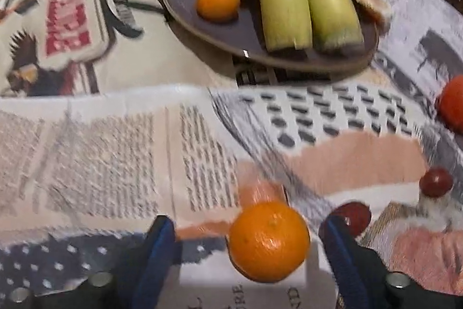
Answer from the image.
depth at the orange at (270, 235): 5in
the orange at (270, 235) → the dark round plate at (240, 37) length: 6in
